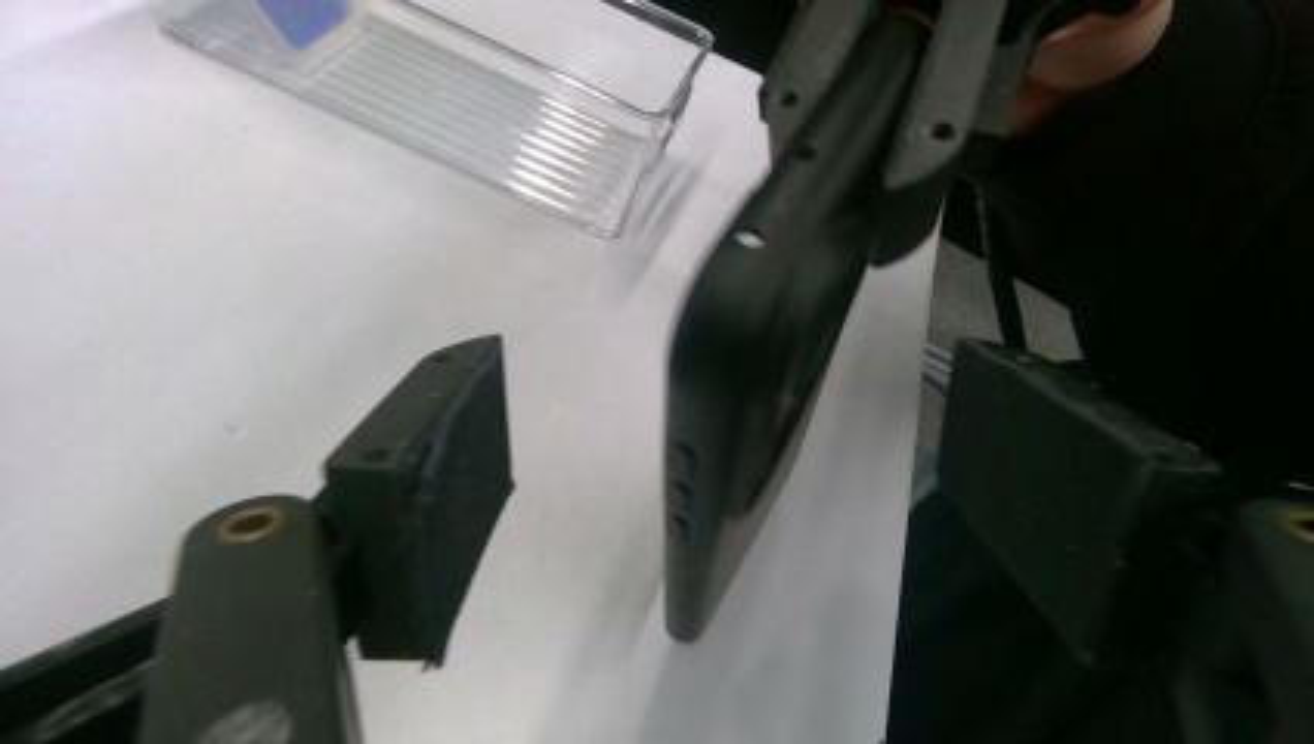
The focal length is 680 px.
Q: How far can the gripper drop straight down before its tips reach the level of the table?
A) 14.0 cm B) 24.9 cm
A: A
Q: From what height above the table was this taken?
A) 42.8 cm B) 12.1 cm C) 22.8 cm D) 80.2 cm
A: C
